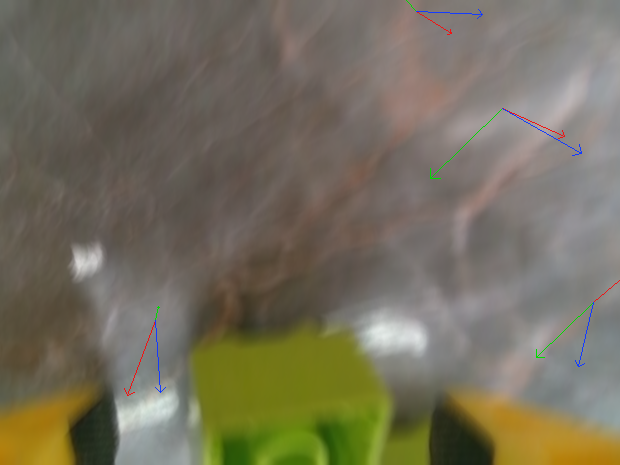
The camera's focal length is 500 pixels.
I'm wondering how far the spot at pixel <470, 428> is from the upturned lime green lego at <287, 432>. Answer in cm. 3.1
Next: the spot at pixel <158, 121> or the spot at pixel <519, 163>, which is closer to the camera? spot at pixel <158, 121>
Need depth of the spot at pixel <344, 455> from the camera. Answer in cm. 9.8
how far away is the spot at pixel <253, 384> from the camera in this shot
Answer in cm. 8.6
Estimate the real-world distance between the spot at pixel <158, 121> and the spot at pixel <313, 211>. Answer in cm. 3.1
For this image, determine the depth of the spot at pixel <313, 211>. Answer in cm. 8.8
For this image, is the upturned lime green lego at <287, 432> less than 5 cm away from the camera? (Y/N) N
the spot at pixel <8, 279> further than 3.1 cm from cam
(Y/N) Y
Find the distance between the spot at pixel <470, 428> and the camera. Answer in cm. 7.9
